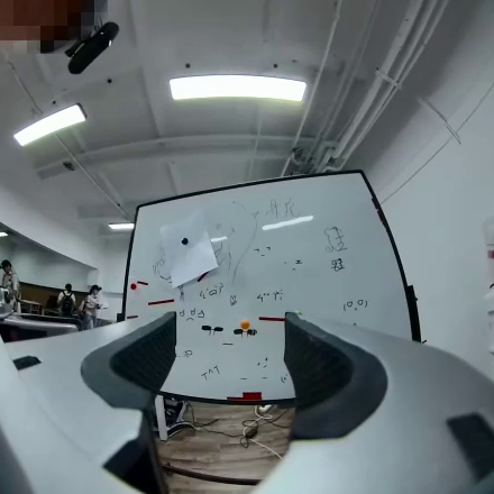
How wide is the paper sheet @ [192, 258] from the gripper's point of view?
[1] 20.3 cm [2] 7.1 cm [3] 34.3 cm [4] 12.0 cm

1

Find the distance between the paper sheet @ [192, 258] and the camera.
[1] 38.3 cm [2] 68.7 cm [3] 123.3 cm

2

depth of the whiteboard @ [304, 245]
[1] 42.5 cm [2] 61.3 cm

2

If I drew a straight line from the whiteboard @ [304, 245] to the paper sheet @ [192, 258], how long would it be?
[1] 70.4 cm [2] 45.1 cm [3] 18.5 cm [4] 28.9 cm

2

